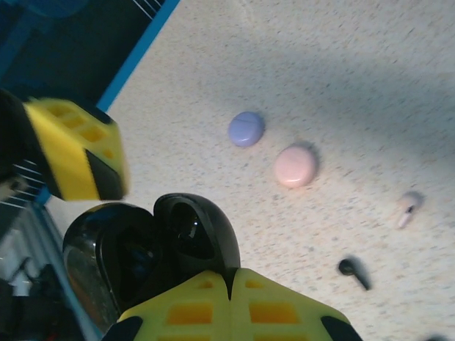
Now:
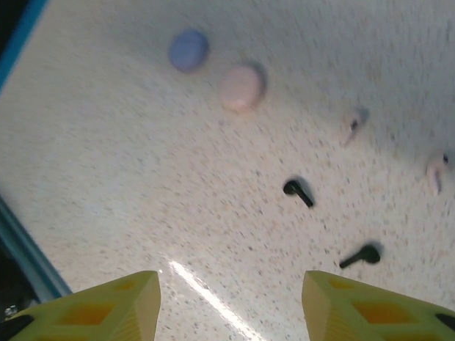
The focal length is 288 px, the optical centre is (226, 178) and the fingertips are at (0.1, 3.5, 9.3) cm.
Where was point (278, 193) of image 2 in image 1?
[332, 271]
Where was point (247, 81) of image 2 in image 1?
[301, 161]
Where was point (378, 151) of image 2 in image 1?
[437, 237]
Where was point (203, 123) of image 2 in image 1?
[257, 196]
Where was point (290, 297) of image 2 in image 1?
out of view
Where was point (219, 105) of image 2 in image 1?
[273, 180]
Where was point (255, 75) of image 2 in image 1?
[309, 155]
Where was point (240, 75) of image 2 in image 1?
[294, 155]
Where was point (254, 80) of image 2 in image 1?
[308, 160]
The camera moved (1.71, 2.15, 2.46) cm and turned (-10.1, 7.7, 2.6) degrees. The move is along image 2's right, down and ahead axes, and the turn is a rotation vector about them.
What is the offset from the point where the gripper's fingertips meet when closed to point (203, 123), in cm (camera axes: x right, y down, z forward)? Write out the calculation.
Match in image 1: (257, 196)
Lens distortion: small
Without the rotation = (257, 196) rotated by (10.1, -7.7, -2.6) degrees = (218, 144)
Shift in y = 144 - 123 = 21 px
Pixels from centre = 144 - 178 = -34 px
Depth = (focal length * move down - pixels from centre * move ahead) / shift = (288 * 2.15 - (-34) * 2.46) / 21 = (619.2 - (-83.64)) / 21 = 702.84 / 21 = 33.5 cm
Right of the camera = (x - centre x) * depth / focal length = (203 - 226) * 33.5 / 288 = -2.7 cm
Down from the camera = (y - centre y) * depth / focal length = (123 - 178) * 33.5 / 288 = -6.4 cm
From the fingertips = (right, down, depth) - fingertips = (-2.7, -6.4, 33.5) - (0.1, 3.5, 9.3) = (-2.8, -9.9, 24.2) cm
Between the fingers? no
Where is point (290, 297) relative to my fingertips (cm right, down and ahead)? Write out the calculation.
Match in image 1: out of view, so can't triangulate
Depth by eye ≈ 25.7 cm
Right of the camera = (x - centre x) * depth / focal length = (290 - 226) * 25.7 / 288 = 5.7 cm
Down from the camera = (y - centre y) * depth / focal length = (297 - 178) * 25.7 / 288 = 10.6 cm
From the fingertips = (right, down, depth) - fingertips = (5.7, 10.6, 25.7) - (0.1, 3.5, 9.3) = (5.6, 7.1, 16.4) cm
Between the fingers? no
